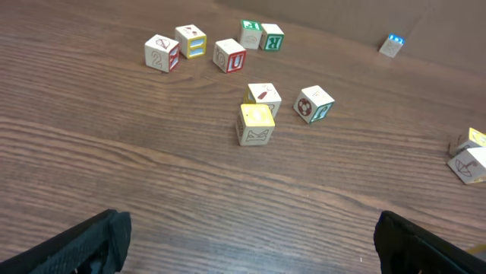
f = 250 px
claw tip to the yellow-topped cube @ (x=256, y=123) distance = 148 millimeters
